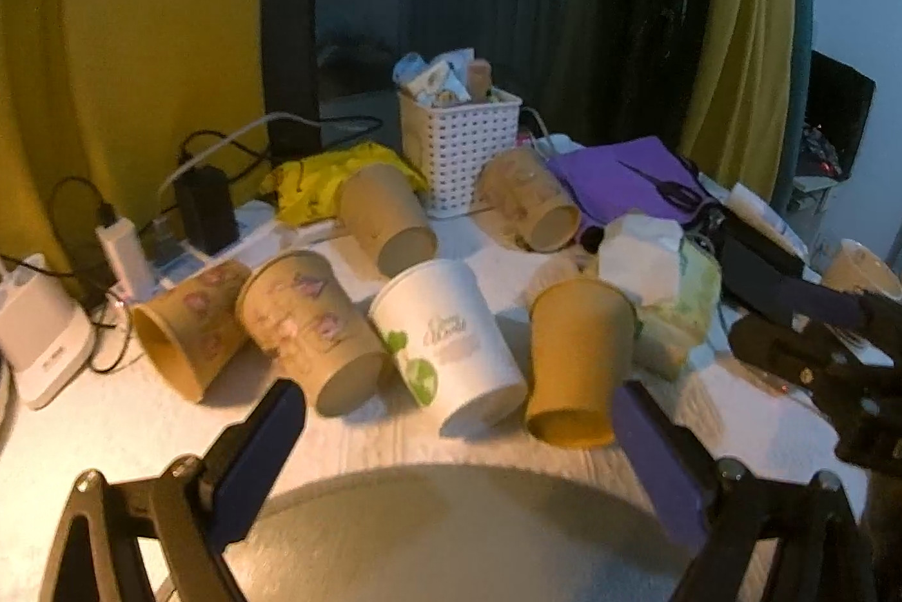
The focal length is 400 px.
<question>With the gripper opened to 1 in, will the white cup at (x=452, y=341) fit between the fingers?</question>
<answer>No</answer>
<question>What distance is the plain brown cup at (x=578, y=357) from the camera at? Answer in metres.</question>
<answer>0.190 m</answer>
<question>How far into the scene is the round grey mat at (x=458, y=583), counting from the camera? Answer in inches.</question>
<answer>5.7 in</answer>
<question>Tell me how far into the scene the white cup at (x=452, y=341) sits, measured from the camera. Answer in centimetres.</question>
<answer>19.7 cm</answer>
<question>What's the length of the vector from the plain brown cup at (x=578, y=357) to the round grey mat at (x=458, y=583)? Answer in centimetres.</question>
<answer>12.7 cm</answer>
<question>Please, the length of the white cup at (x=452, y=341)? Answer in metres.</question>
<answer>0.101 m</answer>
